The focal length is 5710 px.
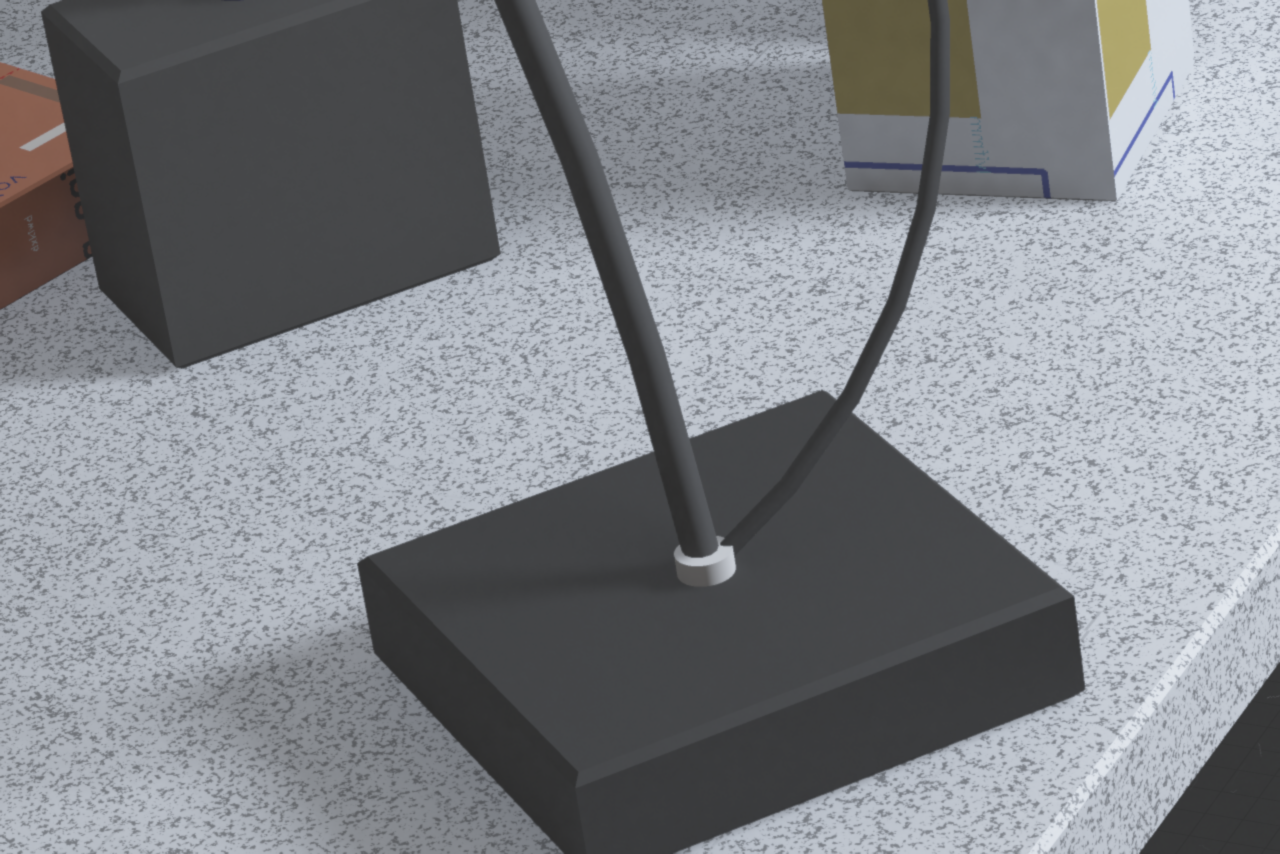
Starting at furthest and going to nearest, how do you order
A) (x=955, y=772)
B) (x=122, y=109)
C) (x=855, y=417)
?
(x=122, y=109), (x=855, y=417), (x=955, y=772)

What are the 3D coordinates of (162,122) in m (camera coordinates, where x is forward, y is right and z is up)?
(1.323, -0.111, 0.071)

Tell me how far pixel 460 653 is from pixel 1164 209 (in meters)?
0.263

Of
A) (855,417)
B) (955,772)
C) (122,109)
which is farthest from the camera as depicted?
(122,109)

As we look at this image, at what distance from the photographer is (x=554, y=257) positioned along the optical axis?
1.377 meters

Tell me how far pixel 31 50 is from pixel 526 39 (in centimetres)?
39.8

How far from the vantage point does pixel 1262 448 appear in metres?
1.251

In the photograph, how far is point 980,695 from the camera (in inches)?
45.70

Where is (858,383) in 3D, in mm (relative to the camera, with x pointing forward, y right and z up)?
(1182, 45, 9)

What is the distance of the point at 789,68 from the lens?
4.756ft

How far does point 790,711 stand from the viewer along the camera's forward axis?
3.743 ft

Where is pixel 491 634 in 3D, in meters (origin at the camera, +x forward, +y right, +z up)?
(1.176, -0.031, -0.043)

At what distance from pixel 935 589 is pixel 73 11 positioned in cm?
29.6

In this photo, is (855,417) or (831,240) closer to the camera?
(855,417)

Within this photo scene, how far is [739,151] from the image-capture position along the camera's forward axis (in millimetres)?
1413

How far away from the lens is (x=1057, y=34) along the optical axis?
4.406 feet

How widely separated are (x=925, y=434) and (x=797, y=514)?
83 mm

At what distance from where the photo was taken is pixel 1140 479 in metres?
1.247

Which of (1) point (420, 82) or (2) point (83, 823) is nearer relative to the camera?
(2) point (83, 823)

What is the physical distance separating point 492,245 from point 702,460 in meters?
0.165

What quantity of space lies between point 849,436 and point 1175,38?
8.54 inches

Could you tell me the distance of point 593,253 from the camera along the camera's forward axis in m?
1.165
